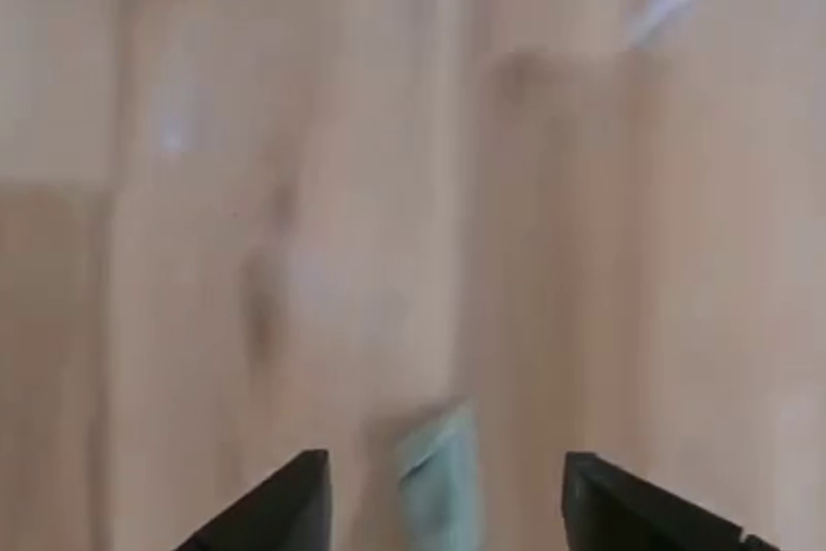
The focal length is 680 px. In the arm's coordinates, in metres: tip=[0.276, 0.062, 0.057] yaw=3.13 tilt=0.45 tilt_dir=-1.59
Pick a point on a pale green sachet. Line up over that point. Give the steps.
Pale green sachet: pixel (431, 531)
Where the gripper would land: (432, 456)
Error right in the image ≈ -0.001 m
Error up in the image ≈ -0.019 m
Image right, in the arm's axes = (cos(yaw), sin(yaw)) = (cos(3.13), sin(3.13)) = (-1.000, 0.012)
Image up, in the arm's axes = (-sin(yaw), cos(yaw)) = (-0.012, -1.000)
Move = error right × image right + error up × image up = -0.001 × (-1.000, 0.012) + (-0.019) × (-0.012, -1.000) = (0.001, 0.019) m
New position = tip + move = (0.276, 0.062) + (0.001, 0.019) = (0.277, 0.081) m
Length of the move = √(0.001² + 0.019²) = 0.019 m
Lined up before the move (within 0.02 m)? 0.019 < 0.02, so yes
